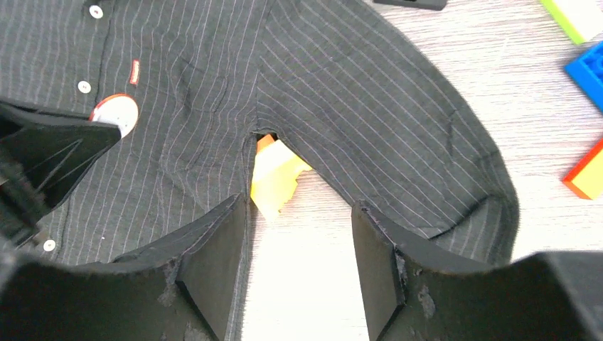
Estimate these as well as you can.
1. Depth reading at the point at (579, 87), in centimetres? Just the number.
28.9
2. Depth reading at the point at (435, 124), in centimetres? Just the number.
29.5
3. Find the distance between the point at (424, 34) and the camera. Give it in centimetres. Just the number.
30.2
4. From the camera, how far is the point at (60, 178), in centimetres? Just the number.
21.0
